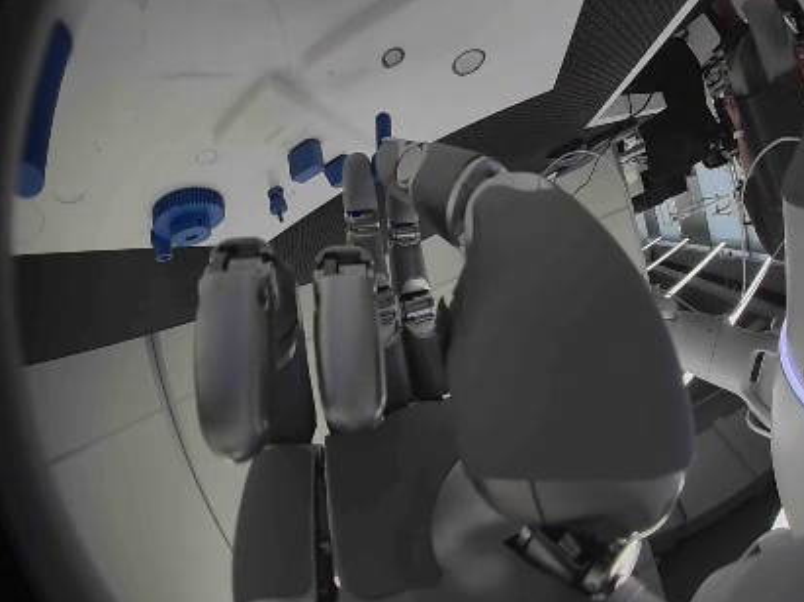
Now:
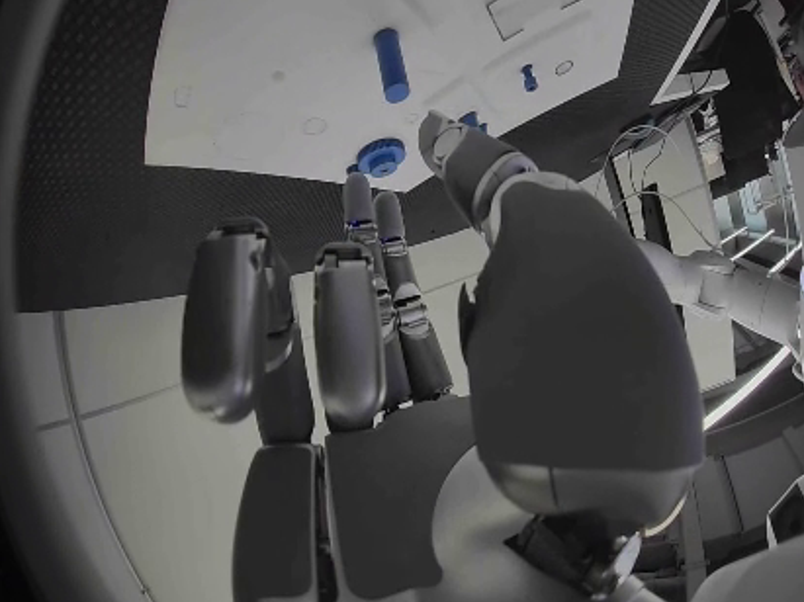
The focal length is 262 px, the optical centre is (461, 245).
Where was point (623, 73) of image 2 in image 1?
[561, 83]
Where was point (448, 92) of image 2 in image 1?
[250, 110]
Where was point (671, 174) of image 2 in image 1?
[601, 197]
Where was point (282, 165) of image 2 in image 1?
[67, 236]
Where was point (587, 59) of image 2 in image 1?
[511, 51]
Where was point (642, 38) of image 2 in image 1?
[598, 29]
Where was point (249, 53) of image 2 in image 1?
out of view
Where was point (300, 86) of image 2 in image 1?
out of view
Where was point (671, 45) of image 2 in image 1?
[630, 51]
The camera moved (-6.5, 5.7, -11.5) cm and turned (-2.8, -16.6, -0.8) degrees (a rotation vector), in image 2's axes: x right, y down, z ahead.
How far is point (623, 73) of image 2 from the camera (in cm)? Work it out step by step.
Match in image 1: (561, 83)
Lens distortion: too large to triangulate
Depth ≈ 31.3 cm
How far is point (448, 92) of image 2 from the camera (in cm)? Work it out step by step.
Match in image 1: (250, 110)
Lens distortion: too large to triangulate
Depth ≈ 24.7 cm
